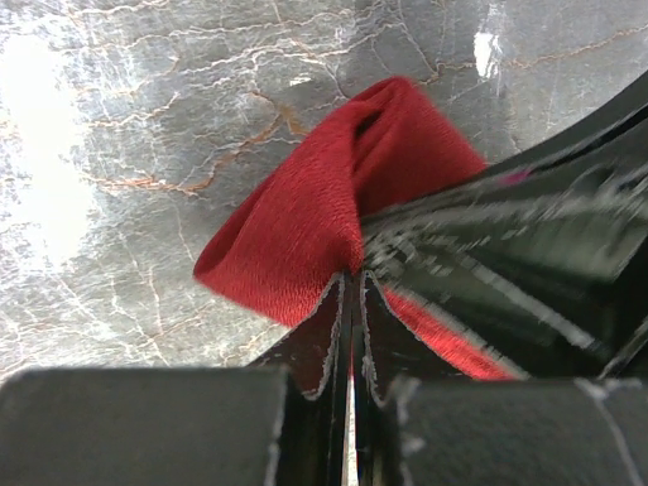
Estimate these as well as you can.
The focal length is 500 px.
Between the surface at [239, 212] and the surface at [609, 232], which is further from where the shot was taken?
The surface at [239, 212].
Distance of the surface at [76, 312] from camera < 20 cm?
Yes.
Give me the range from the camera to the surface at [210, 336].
17.8 cm.
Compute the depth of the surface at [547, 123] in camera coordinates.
18.2 cm.
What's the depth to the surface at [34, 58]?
12.9 cm.
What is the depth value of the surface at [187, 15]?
13.4 cm.
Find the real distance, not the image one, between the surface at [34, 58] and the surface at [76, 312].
7.6 cm.
